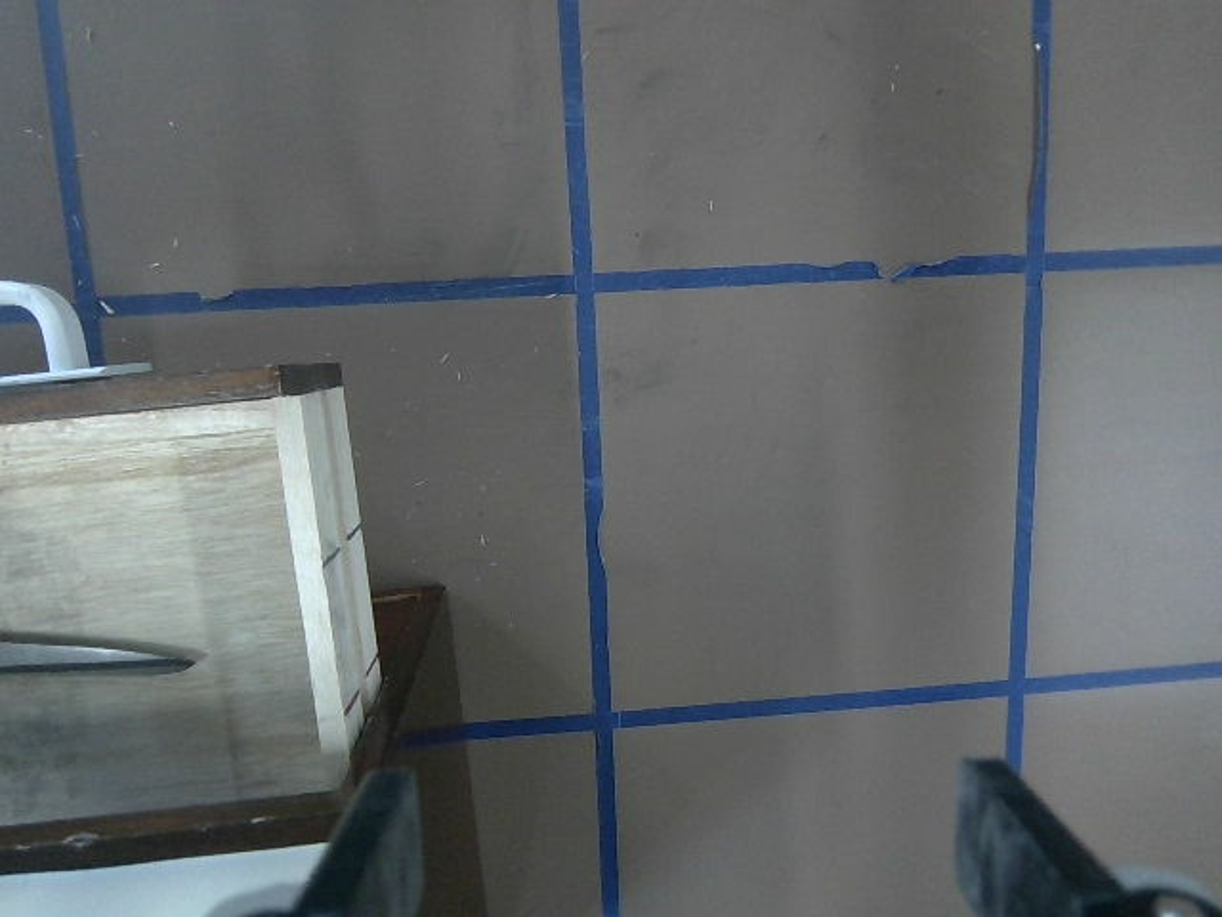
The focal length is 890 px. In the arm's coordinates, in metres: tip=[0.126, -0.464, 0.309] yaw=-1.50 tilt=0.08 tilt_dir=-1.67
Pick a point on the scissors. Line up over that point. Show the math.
Scissors: pixel (23, 658)
Spot straight below the gripper: (594, 501)
Gap right in the picture ≈ -0.217 m
Gap up in the picture ≈ -0.028 m
Picture right, in the arm's axes = (cos(yaw), sin(yaw)) = (cos(-1.50), sin(-1.50)) = (0.071, -0.997)
Picture up, in the arm's axes = (-sin(yaw), cos(yaw)) = (0.997, 0.071)
Move = gap right × picture right + gap up × picture up = -0.217 × (0.071, -0.997) + (-0.028) × (0.997, 0.071) = (-0.043, 0.214) m
New position = tip + move = (0.126, -0.464) + (-0.043, 0.214) = (0.083, -0.250) m
Distance to move = √((-0.043)² + 0.214²) = 0.218 m
Lined up before moving (within 0.02 m)? 0.218 ≥ 0.02, so no
